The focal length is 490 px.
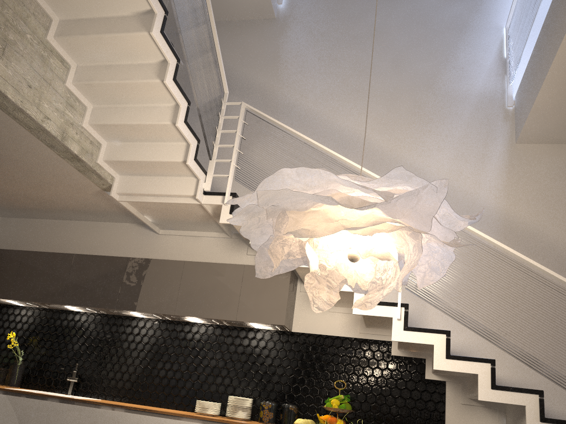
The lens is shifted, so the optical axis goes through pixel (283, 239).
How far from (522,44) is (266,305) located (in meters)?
3.33

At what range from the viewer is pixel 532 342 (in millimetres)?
3289

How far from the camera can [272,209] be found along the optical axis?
6.40 ft

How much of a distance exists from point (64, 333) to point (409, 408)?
11.4 feet

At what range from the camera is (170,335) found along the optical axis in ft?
15.8

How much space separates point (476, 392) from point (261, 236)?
2.41m

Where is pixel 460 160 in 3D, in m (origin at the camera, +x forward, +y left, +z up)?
(4.84, -1.76, 0.78)

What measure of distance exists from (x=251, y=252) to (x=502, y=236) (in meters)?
2.39

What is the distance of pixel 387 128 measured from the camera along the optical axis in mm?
5131

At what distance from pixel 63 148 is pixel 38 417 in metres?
2.30

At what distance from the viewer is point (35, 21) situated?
3.37 metres

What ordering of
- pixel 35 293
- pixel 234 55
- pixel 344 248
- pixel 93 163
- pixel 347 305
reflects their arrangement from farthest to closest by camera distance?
pixel 234 55, pixel 35 293, pixel 347 305, pixel 93 163, pixel 344 248

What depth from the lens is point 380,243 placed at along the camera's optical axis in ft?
6.37

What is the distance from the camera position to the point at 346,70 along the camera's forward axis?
5.48 m

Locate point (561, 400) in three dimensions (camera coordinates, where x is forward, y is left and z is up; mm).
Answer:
(3967, -2260, -1312)

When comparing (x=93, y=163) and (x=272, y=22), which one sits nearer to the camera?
(x=93, y=163)

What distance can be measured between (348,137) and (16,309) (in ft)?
13.2

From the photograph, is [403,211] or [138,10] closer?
[403,211]

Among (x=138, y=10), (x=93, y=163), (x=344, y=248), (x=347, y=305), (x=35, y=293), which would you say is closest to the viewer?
(x=344, y=248)

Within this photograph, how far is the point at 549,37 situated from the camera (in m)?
3.82

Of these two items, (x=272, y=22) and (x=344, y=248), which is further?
(x=272, y=22)

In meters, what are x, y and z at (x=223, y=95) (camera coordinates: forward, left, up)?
(4.46, 0.54, 1.31)

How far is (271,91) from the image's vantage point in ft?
18.3
